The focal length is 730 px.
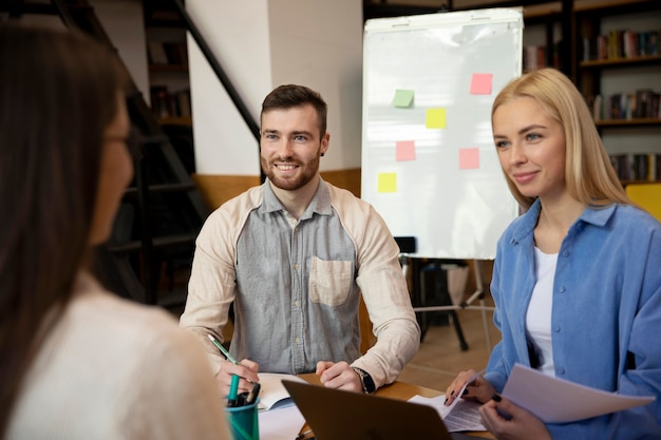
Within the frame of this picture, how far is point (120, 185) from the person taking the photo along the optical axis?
2.23ft

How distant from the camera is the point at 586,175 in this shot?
1446 millimetres

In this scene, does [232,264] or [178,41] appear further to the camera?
[178,41]

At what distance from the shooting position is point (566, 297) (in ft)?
4.67

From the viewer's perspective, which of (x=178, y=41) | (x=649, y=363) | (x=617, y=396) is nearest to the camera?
(x=617, y=396)

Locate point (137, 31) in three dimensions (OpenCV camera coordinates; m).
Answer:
(-1.74, -1.71, 6.59)

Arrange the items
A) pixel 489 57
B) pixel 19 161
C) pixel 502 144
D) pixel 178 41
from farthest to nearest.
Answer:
pixel 178 41, pixel 489 57, pixel 502 144, pixel 19 161

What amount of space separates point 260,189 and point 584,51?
4.93 metres

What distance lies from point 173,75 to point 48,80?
22.9ft

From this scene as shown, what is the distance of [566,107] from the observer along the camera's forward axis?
1440mm

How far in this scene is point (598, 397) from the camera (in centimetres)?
107

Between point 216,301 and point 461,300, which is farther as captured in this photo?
point 461,300

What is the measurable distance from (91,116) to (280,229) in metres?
1.37

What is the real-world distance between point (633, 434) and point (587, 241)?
366 mm

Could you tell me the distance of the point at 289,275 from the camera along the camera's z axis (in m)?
1.95

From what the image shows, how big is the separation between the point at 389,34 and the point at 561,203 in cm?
217

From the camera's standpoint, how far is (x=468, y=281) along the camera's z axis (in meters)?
5.83

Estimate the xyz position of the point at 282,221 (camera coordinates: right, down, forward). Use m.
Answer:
(-0.13, 0.00, 2.00)

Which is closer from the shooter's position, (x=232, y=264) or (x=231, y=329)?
(x=232, y=264)

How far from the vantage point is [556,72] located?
1.51 meters

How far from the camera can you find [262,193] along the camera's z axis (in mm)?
2025

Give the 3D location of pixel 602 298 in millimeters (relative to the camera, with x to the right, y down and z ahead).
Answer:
(514, 148, 1376)

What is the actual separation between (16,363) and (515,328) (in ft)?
3.69
